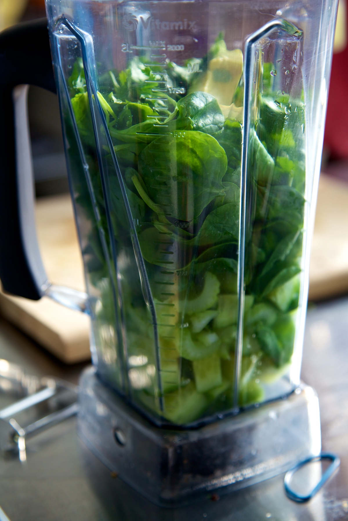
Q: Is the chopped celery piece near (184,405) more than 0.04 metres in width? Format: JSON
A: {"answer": false}
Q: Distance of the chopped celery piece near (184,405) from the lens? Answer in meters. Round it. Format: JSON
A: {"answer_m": 0.40}
